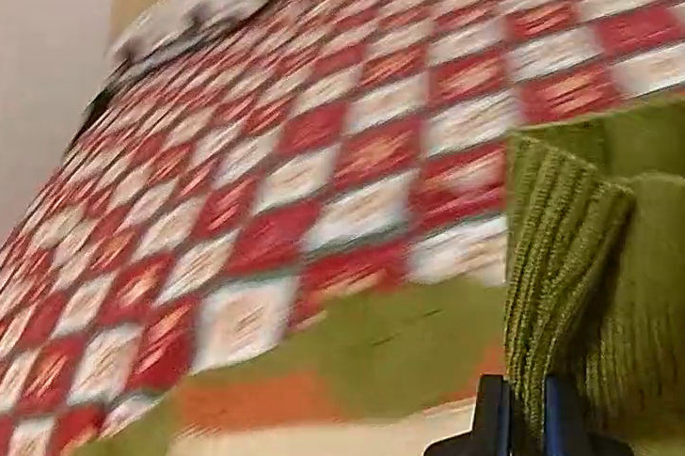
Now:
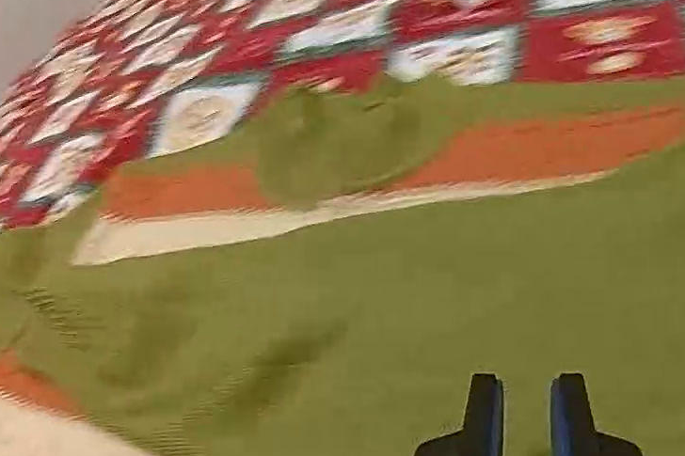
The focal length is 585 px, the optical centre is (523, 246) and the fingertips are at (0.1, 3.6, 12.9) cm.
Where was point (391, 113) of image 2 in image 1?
[446, 322]
